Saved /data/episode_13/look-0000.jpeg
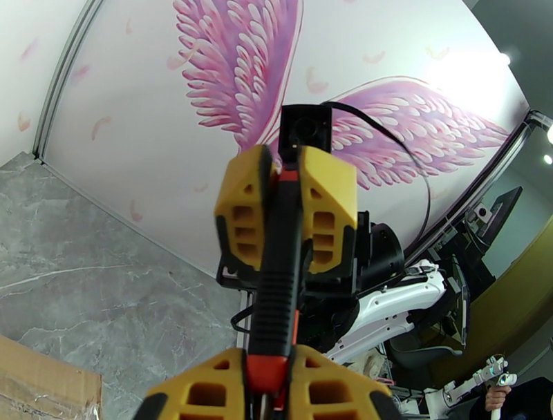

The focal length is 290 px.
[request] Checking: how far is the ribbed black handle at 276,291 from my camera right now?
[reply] It's roughly 9.6 cm from the lens.
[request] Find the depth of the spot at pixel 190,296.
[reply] 60.7 cm.
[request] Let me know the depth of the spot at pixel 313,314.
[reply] That's 27.7 cm.
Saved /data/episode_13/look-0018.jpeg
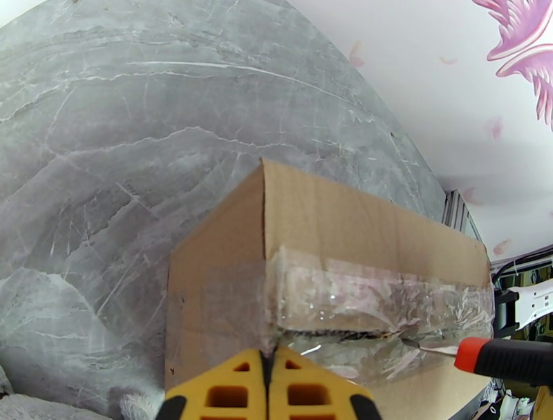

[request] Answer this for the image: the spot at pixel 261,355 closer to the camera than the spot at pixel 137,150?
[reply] yes
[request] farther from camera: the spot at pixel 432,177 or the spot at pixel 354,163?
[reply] The farther one is the spot at pixel 432,177.
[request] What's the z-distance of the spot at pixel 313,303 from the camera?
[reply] 9.5 cm.
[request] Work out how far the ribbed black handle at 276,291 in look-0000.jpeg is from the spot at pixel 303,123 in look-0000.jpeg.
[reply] Roughly 15.4 cm in a straight line.
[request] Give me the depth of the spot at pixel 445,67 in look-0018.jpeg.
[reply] Somewhere near 41.6 cm.
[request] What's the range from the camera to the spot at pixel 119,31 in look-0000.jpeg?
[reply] Around 46.5 cm.
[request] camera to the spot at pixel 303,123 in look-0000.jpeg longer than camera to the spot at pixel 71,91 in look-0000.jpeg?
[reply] no
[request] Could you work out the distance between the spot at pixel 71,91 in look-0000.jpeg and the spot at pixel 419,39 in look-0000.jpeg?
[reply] ~81.3 cm
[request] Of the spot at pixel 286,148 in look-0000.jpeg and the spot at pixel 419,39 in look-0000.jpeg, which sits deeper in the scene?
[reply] The spot at pixel 419,39 in look-0000.jpeg is the farther one.
